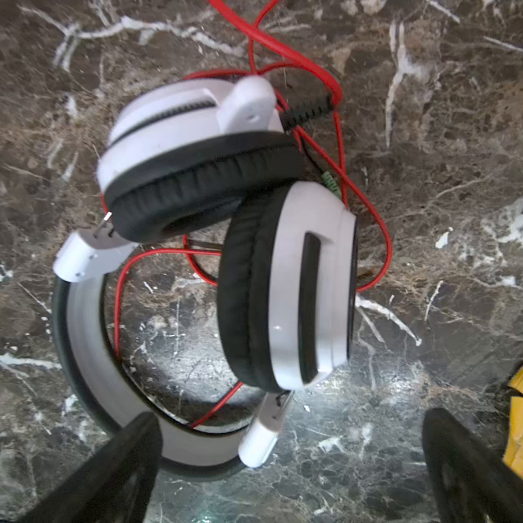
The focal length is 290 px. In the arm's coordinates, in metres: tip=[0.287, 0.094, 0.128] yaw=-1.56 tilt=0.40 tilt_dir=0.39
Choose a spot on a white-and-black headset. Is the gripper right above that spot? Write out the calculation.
White-and-black headset: at (202, 158)
Where the gripper would land: (300, 380)
Error right in the picture ≈ -0.037 m
Error up in the picture ≈ 0.084 m
Picture right, in the arm's axes = (cos(yaw), sin(yaw)) = (cos(-1.56), sin(-1.56)) = (0.011, -1.000)
Picture up, in the arm's axes = (-sin(yaw), cos(yaw)) = (1.000, 0.011)
Move = error right · picture right + error up · picture up = -0.037 · (0.011, -1.000) + 0.084 · (1.000, 0.011) = (0.084, 0.038) m
Goal = tip + move = (0.287, 0.094) + (0.084, 0.038) = (0.371, 0.132) m
Length of the move = √(0.084² + 0.038²) = 0.092 m
Lined up (within 0.02 m)? 0.092 ≥ 0.02, so no
